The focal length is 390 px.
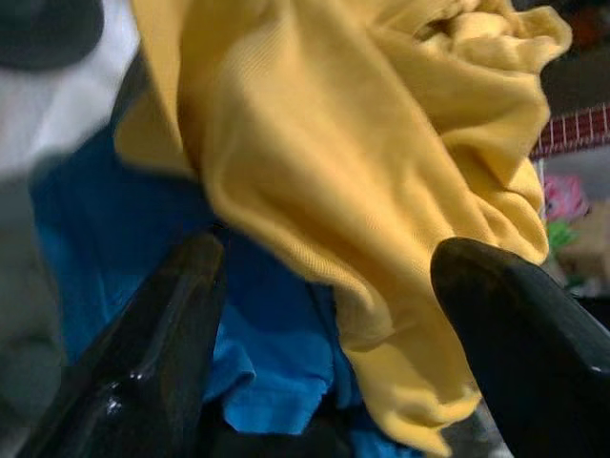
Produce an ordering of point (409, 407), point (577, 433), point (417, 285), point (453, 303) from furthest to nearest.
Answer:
point (409, 407), point (417, 285), point (453, 303), point (577, 433)

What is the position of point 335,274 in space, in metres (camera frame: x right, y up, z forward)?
(0.009, -0.014, 0.120)

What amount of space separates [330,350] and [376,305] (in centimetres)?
3.9

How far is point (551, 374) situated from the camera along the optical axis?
0.064 metres

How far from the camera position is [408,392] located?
0.176 m

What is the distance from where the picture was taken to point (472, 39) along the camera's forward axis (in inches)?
6.64

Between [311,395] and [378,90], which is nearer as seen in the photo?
[378,90]

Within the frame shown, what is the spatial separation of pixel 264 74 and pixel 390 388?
141mm

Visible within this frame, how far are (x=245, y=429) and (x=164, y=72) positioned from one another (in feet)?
0.429

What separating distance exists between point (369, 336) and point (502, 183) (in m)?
0.089

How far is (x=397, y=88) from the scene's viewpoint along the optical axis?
0.406 feet

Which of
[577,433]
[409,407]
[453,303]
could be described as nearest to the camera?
[577,433]

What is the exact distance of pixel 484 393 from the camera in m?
0.083

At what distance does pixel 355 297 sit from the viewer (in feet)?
0.421

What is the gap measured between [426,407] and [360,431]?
3.5 cm

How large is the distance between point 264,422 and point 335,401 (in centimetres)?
4.3

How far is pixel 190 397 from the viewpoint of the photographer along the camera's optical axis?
0.075m

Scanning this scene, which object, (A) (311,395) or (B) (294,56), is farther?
(A) (311,395)

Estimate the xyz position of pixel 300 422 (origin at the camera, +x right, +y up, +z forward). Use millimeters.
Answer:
(-3, -78, 156)

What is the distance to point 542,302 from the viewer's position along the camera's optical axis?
0.068 m

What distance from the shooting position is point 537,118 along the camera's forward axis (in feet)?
0.497

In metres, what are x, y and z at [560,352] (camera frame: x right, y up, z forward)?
(0.040, -0.020, 0.062)
